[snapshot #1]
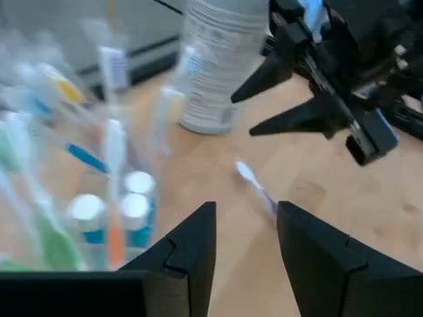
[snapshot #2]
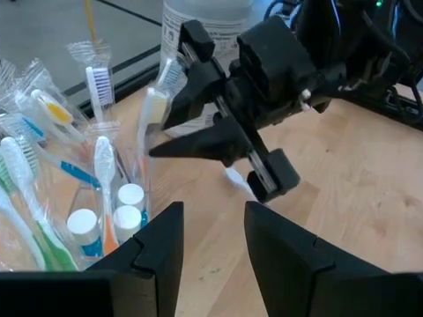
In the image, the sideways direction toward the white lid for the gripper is left.
